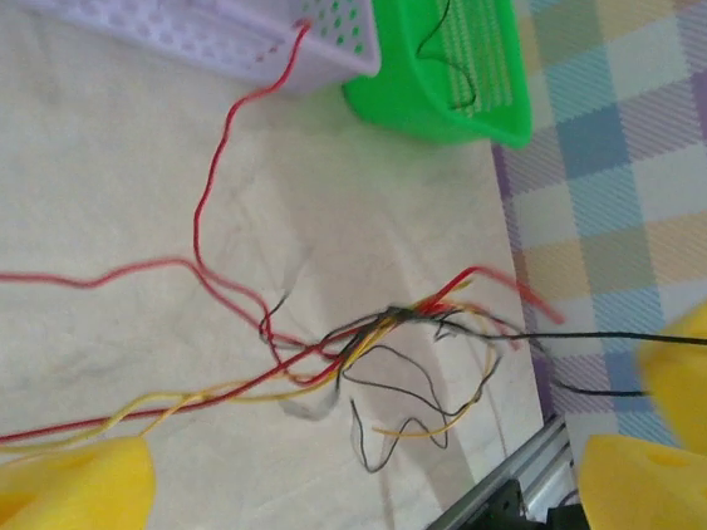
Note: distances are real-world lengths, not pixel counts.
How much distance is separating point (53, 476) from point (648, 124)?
0.774m

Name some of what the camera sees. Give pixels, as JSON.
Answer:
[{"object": "knot", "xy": [388, 328]}]

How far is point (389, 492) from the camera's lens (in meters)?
0.416

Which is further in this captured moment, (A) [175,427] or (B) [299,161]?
(B) [299,161]

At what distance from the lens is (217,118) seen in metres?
0.352

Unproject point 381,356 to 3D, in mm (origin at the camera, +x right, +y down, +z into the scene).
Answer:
(25, 82, 441)

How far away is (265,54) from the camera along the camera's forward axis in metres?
0.330

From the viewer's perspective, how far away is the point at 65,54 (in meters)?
0.279

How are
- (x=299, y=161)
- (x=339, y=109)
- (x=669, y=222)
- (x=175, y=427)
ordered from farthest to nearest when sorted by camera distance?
(x=669, y=222) > (x=339, y=109) > (x=299, y=161) > (x=175, y=427)

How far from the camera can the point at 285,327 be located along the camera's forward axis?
0.364 meters

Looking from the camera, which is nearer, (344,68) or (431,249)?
(344,68)

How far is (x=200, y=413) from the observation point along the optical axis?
0.982ft

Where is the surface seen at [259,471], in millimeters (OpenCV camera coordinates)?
(-62, 137, 324)

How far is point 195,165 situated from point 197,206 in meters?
0.029

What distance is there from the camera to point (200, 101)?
1.125ft

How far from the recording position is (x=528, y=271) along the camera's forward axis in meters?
0.780

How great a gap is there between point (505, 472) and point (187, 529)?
41.5cm

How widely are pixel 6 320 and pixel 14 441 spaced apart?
0.184 ft
